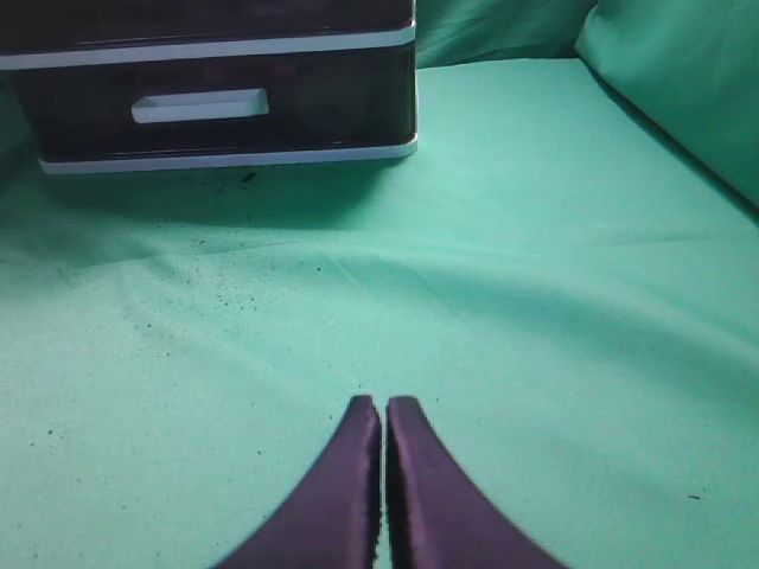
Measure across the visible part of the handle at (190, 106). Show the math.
Physical span ≈ 10.2 cm
Edge pixels: (132, 111), (266, 101)
Apparent span = √((266 - 132)² + (111 - 101)²) = 134 px
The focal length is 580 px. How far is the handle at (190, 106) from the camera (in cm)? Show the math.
Depth = focal length × physical span / apparent span = 580 × 10.2 / 134 = 44.1 cm
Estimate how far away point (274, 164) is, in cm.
47.6
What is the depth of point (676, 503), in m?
0.220
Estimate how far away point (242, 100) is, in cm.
43.5
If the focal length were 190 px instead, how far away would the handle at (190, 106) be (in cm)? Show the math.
Depth = focal length × physical span / apparent span = 190 × 10.2 / 134 = 14.5 cm
